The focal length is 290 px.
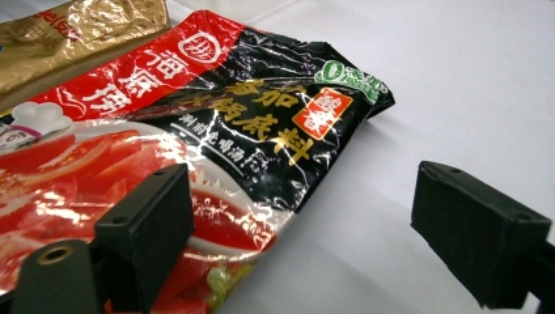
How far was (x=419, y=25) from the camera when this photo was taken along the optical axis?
267mm

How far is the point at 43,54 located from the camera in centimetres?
17.7

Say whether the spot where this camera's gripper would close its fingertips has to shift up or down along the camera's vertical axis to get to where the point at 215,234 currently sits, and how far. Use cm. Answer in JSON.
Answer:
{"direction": "down", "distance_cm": 2.2}

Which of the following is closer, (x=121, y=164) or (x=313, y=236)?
(x=121, y=164)

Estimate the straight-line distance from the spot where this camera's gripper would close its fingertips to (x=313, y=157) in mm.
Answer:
18

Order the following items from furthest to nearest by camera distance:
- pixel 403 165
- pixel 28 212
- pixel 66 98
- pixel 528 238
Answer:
1. pixel 403 165
2. pixel 66 98
3. pixel 28 212
4. pixel 528 238

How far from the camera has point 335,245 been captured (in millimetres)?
133

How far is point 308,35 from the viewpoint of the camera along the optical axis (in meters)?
0.247

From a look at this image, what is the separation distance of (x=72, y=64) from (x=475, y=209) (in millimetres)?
224

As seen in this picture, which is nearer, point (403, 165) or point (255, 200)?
point (255, 200)

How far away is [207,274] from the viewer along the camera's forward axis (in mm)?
94

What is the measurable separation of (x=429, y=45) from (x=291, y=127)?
7.47 inches

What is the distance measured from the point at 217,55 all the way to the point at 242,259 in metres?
0.132

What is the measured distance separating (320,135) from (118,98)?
107 mm

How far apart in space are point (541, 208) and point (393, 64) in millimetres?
135

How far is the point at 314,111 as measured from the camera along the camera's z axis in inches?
5.59

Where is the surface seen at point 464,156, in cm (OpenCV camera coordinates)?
(11.2, 0.0, 17.0)

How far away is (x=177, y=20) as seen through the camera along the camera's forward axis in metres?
0.260

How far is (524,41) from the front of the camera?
25.7 centimetres

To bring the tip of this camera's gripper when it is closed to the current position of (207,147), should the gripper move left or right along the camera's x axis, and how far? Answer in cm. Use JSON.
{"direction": "left", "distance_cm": 3.9}

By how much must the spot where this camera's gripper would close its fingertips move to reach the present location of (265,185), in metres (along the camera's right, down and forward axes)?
(-0.014, 0.005, 0.003)

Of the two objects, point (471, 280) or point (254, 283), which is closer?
point (471, 280)

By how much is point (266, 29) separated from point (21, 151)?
200 millimetres

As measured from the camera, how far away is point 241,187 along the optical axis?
4.48 inches

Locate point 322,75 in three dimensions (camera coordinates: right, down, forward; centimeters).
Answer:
(2.6, -4.7, 16.5)

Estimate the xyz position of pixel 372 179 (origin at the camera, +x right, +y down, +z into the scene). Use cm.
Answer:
(5.2, 1.3, 15.6)

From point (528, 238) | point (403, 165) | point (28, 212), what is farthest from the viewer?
point (403, 165)
